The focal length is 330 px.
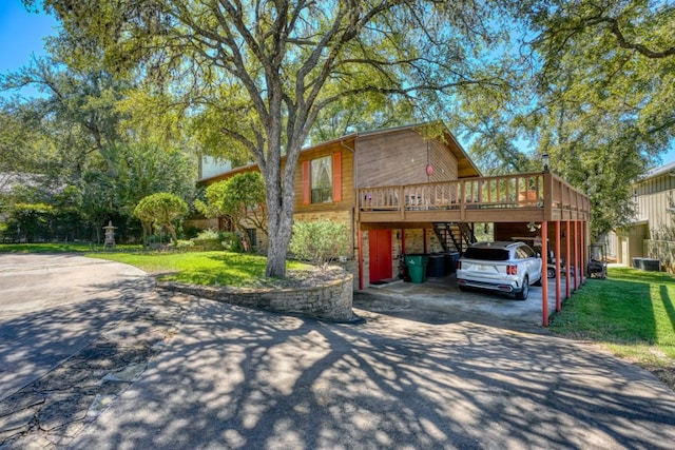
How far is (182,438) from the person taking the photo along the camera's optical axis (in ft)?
8.23

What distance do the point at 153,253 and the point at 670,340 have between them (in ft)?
54.1

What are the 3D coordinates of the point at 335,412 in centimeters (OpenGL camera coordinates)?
(-1, -171, -297)

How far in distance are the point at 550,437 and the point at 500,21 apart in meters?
8.21

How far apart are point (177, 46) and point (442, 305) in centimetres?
997

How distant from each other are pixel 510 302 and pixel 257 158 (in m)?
8.25

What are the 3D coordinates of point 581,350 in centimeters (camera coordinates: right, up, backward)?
(407, -209, -544)

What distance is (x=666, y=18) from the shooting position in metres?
6.99

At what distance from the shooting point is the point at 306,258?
1106cm

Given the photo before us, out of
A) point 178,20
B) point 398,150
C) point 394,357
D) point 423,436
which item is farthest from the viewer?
point 398,150

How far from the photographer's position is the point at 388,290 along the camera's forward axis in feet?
37.2

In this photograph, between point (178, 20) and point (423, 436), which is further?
point (178, 20)

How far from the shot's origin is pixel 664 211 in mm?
17484

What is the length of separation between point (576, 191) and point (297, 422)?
1147 centimetres

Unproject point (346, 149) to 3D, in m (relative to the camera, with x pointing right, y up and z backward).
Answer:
(0.32, 2.75, -11.81)

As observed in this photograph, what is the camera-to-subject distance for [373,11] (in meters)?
7.89

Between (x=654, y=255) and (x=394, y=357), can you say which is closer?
(x=394, y=357)

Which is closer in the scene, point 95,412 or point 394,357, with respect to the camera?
point 95,412

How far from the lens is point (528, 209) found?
7551 mm

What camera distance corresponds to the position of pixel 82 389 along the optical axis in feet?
10.1

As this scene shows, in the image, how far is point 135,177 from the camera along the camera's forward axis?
1830cm

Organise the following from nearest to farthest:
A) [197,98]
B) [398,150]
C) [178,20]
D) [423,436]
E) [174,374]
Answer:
[423,436] < [174,374] < [178,20] < [197,98] < [398,150]

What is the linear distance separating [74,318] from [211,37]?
674cm
